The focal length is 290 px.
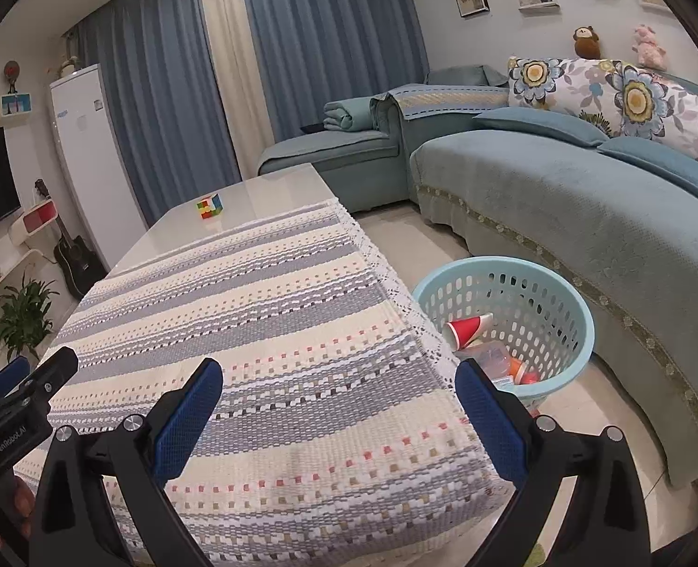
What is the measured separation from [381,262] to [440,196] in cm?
89.4

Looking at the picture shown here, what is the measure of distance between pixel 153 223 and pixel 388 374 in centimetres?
260.5

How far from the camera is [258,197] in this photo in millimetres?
819

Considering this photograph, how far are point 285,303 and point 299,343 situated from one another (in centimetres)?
7.5

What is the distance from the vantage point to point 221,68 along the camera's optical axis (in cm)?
166.2

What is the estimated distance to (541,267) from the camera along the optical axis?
39.3cm

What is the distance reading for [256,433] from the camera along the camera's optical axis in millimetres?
193

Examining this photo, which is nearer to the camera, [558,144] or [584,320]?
[584,320]

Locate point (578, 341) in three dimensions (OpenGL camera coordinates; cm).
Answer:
(30.6, -7.6, -28.7)

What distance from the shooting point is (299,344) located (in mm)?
270

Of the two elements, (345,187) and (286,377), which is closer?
(286,377)

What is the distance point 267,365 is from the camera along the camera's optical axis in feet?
0.832

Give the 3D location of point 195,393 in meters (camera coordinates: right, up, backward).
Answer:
(-0.052, -0.037, -0.082)

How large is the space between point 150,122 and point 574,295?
2.747 meters

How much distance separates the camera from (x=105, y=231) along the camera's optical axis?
156.1 centimetres

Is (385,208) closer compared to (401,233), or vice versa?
(401,233)

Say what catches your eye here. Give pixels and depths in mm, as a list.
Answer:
- basket [571,303]: 330 mm
- paper cup [469,329]: 440 mm
- sofa [576,205]: 479 mm

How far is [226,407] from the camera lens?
0.710ft
